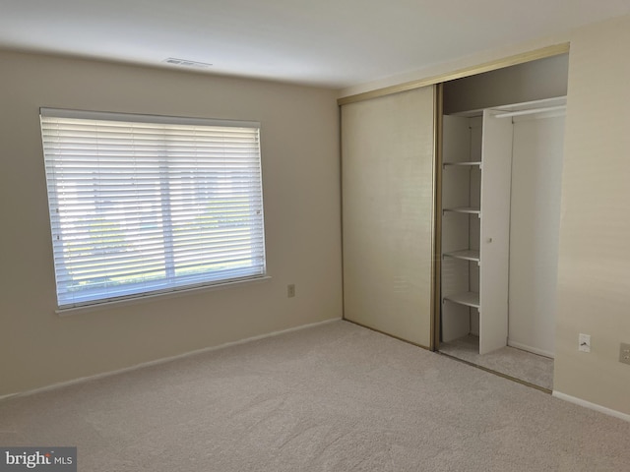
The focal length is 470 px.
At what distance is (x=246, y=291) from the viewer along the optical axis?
4.13m

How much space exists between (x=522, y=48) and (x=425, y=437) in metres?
2.44

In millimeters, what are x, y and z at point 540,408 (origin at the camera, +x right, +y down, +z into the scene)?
(1381, 1056, 2865)

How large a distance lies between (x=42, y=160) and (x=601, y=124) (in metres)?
3.46

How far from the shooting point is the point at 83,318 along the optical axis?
11.0 ft

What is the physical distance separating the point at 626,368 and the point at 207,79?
347 centimetres

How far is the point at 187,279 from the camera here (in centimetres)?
382

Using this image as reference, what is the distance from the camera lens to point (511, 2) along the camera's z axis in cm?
227

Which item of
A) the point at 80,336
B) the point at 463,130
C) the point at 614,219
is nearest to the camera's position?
the point at 614,219

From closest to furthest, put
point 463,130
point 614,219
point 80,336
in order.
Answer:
1. point 614,219
2. point 80,336
3. point 463,130

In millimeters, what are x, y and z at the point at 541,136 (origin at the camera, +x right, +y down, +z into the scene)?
(1733, -763, 3580)

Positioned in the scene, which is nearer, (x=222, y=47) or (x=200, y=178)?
(x=222, y=47)

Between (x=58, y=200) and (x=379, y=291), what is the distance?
2.71 metres

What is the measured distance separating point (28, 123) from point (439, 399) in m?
3.22

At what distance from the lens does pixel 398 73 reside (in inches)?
149

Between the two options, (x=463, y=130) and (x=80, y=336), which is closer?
(x=80, y=336)

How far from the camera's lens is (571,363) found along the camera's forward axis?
2.91 m

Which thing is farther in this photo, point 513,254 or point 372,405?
point 513,254

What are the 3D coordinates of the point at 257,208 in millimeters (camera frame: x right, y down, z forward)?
(-507, -238, 4125)

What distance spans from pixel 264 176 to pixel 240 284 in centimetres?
97

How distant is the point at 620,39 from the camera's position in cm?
252

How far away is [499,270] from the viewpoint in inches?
151

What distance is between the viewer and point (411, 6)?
230 cm
